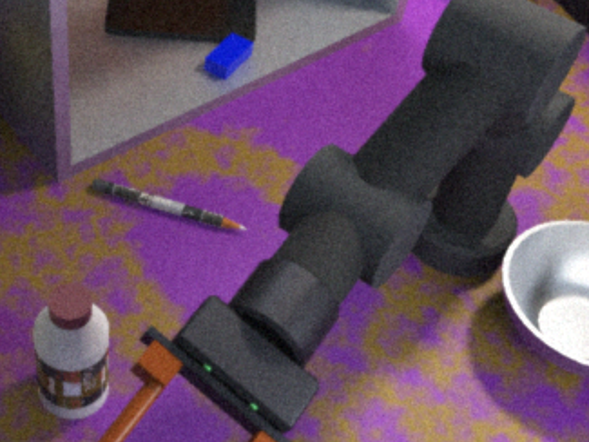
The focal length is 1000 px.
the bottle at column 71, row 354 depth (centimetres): 67.3
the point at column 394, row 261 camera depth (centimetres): 67.6
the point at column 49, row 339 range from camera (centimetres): 67.2
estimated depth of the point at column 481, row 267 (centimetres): 86.6
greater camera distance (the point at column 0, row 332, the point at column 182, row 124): point at column 182, row 124
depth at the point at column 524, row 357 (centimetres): 83.4
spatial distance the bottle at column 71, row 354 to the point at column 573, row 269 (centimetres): 43.0
